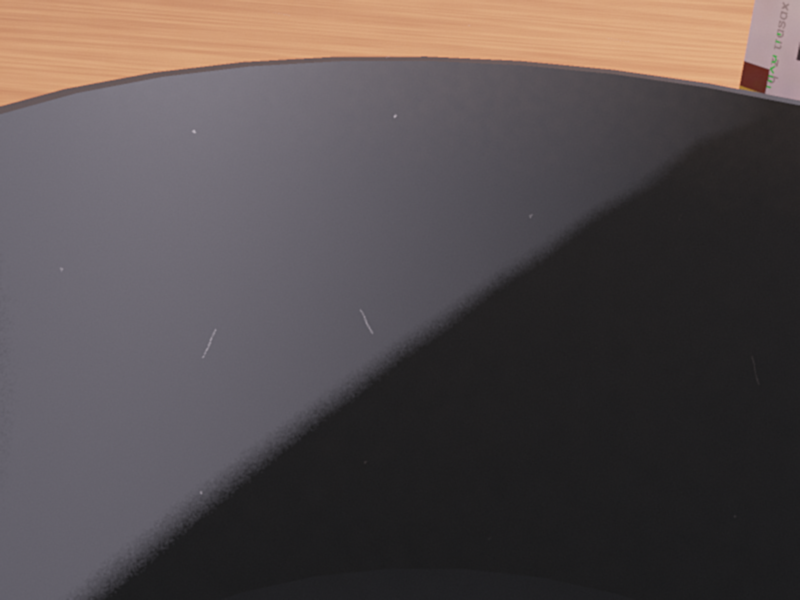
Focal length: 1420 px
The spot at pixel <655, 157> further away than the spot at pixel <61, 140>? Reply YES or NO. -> YES
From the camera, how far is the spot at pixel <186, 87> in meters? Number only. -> 0.242
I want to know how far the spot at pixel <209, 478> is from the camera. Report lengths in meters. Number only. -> 0.277
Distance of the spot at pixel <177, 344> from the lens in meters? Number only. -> 0.260
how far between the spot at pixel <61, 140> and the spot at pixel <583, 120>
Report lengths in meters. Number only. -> 0.096
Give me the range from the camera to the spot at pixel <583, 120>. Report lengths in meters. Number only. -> 0.264
